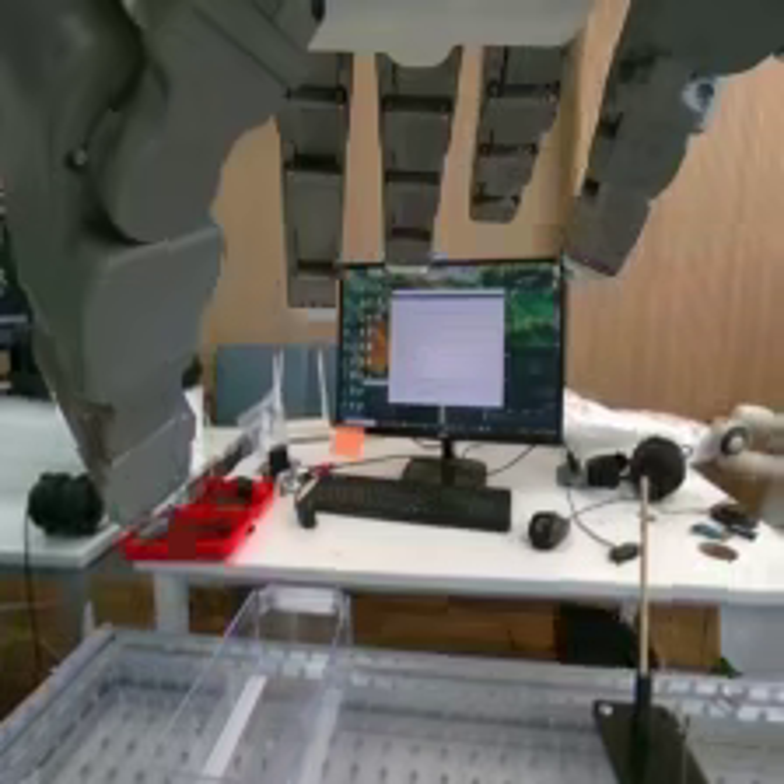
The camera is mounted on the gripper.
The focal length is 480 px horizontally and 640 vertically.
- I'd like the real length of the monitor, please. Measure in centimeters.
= 52.1
